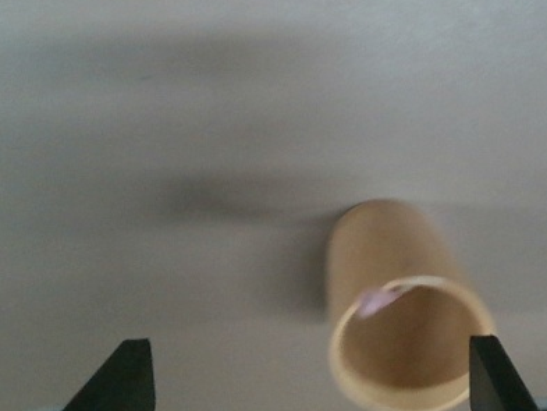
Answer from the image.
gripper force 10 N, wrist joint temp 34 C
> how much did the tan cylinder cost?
can't tell from the photo
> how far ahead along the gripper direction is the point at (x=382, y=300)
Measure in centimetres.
9.4
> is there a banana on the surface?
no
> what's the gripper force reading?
Gripper force is reading 10 N.
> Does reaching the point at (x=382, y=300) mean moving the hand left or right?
right
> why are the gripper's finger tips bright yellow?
they're not, they're dark/black
